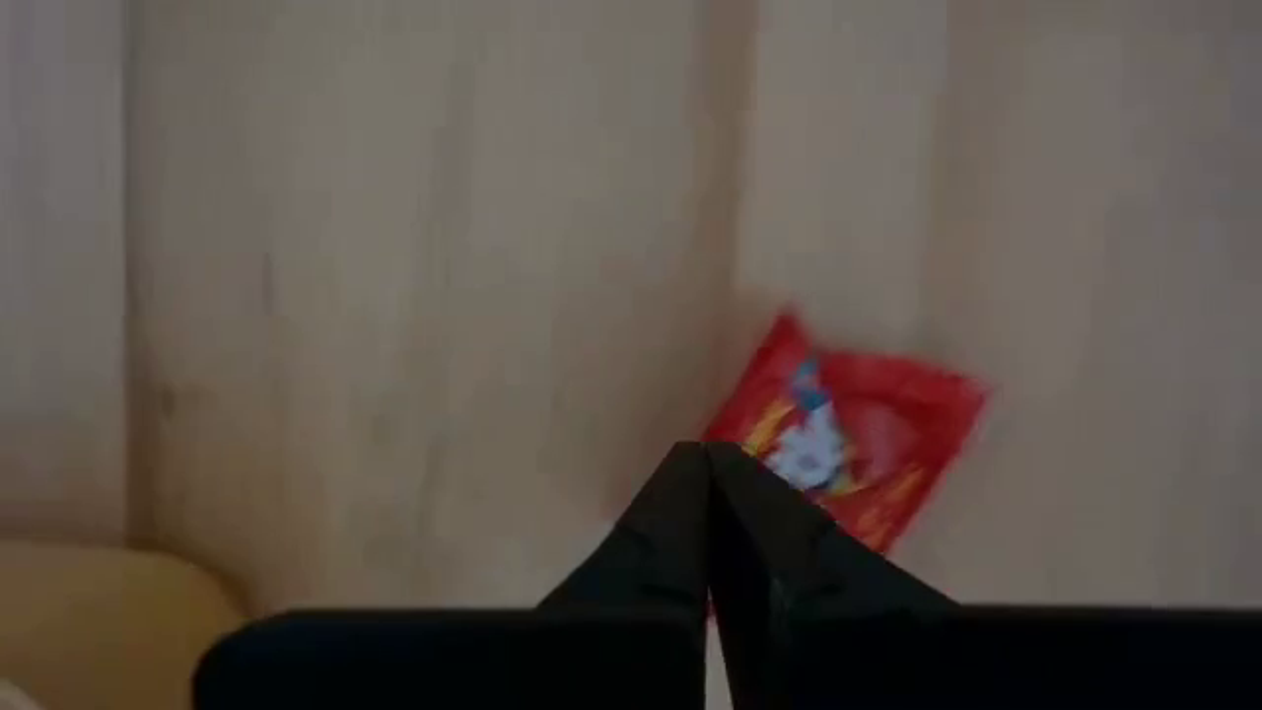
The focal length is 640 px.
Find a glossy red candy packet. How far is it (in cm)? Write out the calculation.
Pixel: (852, 421)
Edges: (756, 354), (938, 475)
Size in the image = √((938 − 756)² + (475 − 354)²) = 219 px
True size ≈ 5.2 cm
Distance = focal length × true size / size in the image = 640 × 5.2 / 219 = 15.2 cm
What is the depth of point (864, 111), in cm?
14.8
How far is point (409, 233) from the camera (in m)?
0.14
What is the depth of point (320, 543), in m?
0.15
